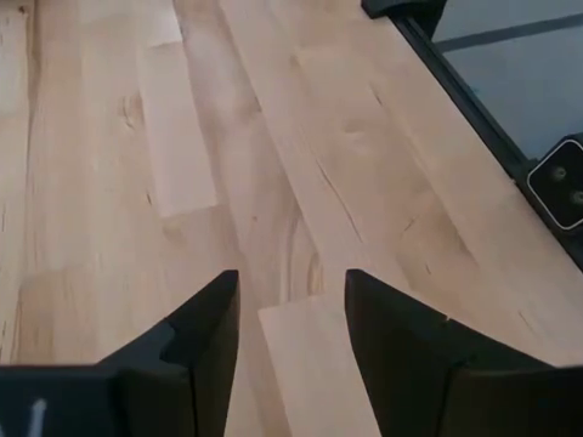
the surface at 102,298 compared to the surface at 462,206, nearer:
The surface at 102,298
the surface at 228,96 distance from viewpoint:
0.33 meters
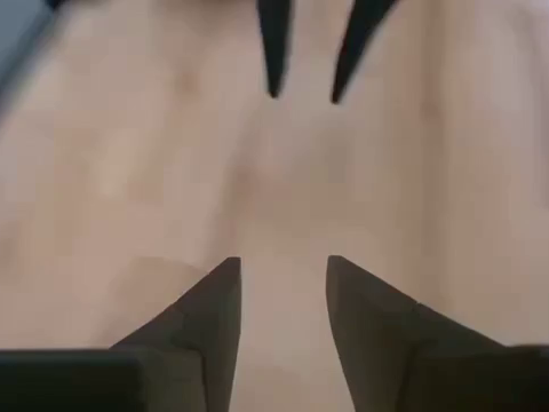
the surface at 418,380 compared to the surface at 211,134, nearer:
The surface at 418,380
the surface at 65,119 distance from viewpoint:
0.27 meters
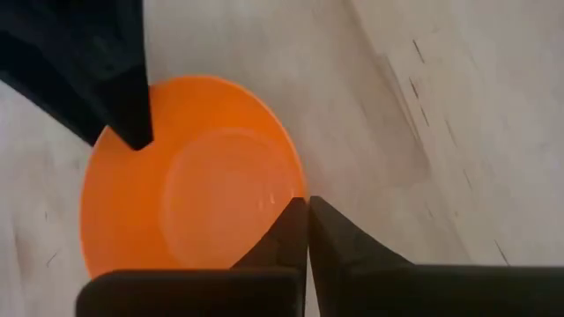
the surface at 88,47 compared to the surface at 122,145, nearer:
The surface at 88,47
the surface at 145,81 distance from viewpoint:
0.13 meters
